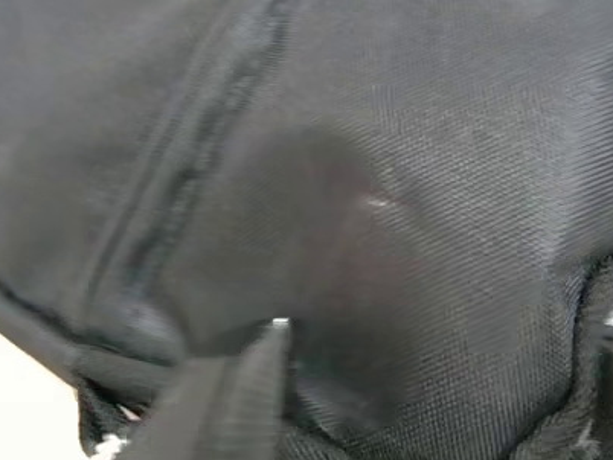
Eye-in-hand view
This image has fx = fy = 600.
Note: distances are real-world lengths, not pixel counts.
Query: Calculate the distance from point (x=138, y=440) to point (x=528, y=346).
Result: ~2.3 inches
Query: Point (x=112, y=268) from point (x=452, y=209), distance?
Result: ~2.9 inches
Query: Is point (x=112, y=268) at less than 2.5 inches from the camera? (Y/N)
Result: N
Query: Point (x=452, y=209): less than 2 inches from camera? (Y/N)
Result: N
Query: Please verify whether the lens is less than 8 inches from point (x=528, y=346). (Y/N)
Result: Y
